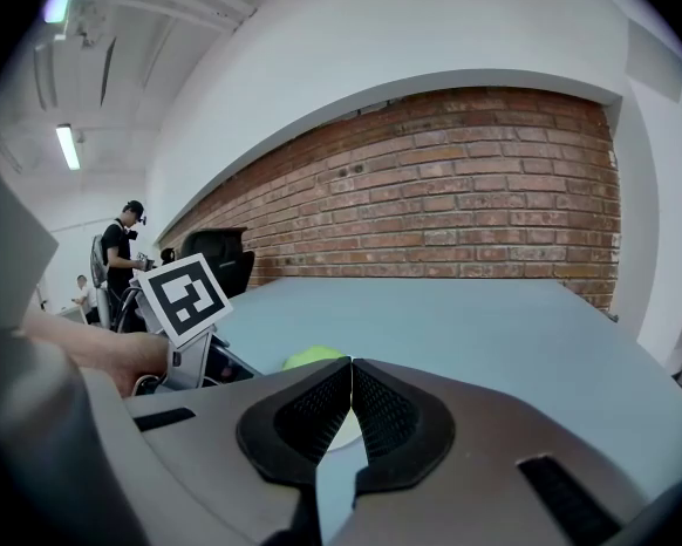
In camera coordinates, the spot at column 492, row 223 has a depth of 44.1 cm.
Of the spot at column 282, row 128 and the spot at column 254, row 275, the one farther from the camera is the spot at column 254, row 275.
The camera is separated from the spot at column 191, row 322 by 11.5 cm.
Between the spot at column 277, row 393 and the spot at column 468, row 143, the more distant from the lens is the spot at column 468, row 143.
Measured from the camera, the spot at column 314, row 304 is 53.2 cm away.
